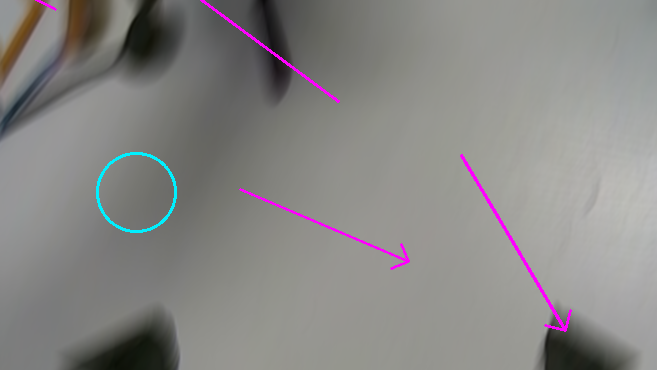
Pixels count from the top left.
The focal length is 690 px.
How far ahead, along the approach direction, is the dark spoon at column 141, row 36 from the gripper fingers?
Looks like 29.1 cm.
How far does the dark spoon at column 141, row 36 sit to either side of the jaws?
Roughly 14.6 cm to the left for the dark spoon at column 141, row 36.
